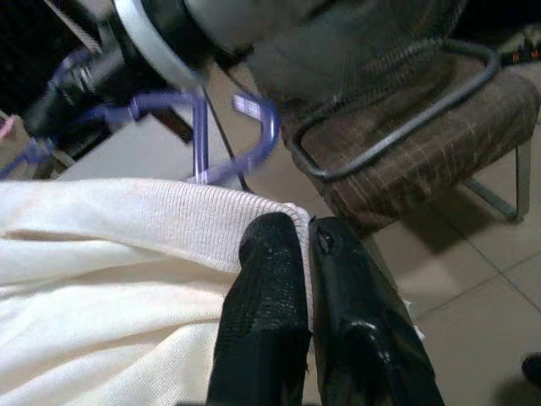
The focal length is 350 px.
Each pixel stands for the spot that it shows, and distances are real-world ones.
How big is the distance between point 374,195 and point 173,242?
556 millimetres

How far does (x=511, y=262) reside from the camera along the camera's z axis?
31.78 inches

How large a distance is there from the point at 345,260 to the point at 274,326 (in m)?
0.021

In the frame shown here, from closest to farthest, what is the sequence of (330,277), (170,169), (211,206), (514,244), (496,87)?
(330,277)
(211,206)
(170,169)
(496,87)
(514,244)

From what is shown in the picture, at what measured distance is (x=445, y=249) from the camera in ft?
2.895

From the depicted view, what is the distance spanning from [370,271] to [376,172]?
0.570m

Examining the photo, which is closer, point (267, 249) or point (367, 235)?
point (267, 249)

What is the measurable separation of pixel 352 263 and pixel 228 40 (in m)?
0.163

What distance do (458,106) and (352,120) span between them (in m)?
0.192

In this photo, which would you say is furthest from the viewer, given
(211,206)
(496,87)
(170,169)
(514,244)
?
(514,244)

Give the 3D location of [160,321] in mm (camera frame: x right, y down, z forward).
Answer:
(-36, 38, 111)

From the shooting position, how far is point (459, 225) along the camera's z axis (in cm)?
89.9

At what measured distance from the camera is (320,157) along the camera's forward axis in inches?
26.48

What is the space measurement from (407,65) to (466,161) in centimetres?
21.1

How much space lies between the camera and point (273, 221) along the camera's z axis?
0.085 meters

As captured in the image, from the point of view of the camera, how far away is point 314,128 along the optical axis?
75.0cm

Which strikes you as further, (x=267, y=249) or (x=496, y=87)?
(x=496, y=87)

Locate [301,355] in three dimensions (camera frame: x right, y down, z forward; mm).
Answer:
(5, 28, 62)

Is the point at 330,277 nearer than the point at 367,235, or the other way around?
the point at 330,277

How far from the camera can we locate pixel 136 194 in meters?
0.111

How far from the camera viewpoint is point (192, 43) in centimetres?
18.7

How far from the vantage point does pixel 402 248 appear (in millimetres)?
932

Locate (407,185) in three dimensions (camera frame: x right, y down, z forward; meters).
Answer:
(0.242, -0.031, 0.619)
